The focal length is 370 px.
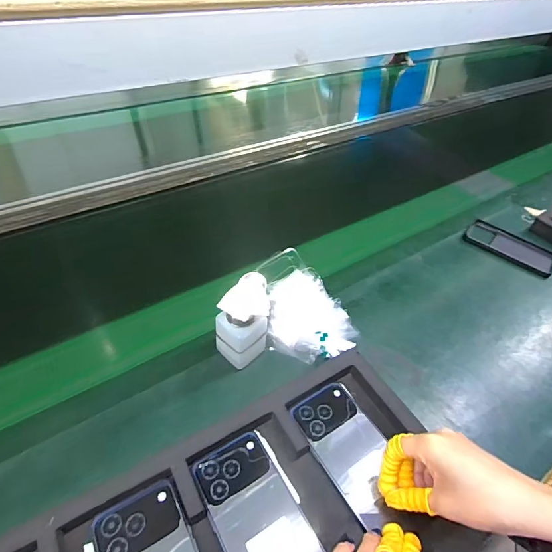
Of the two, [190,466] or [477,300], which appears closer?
[190,466]

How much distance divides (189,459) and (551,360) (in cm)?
53.8

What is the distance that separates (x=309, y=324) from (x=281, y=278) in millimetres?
84

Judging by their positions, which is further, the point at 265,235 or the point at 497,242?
the point at 265,235

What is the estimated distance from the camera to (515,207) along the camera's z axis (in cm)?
84.1

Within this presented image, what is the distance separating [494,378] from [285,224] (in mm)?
629

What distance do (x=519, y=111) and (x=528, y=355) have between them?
1.585m

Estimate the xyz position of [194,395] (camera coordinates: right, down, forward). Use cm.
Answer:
(-10.7, 15.7, 49.8)

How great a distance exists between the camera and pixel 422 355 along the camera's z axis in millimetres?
529

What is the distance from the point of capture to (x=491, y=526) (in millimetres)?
287

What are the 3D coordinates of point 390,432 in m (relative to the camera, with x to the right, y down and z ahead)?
(0.130, 0.176, 0.427)

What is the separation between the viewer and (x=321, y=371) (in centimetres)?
46.3

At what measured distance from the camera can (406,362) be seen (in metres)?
0.519

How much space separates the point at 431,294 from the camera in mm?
610

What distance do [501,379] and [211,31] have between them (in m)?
1.884

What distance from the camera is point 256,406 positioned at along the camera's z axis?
0.427 m

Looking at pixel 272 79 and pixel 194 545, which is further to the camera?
pixel 272 79

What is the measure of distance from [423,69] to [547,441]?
2.616 meters

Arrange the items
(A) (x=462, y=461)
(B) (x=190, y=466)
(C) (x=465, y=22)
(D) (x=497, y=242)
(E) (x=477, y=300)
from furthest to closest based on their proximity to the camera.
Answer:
(C) (x=465, y=22), (D) (x=497, y=242), (E) (x=477, y=300), (B) (x=190, y=466), (A) (x=462, y=461)

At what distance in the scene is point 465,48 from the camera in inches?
90.63

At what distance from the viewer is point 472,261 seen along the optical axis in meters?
0.708

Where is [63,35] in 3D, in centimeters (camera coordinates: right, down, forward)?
(-95.6, -108.3, 166.7)

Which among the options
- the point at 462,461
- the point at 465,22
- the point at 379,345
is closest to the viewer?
the point at 462,461
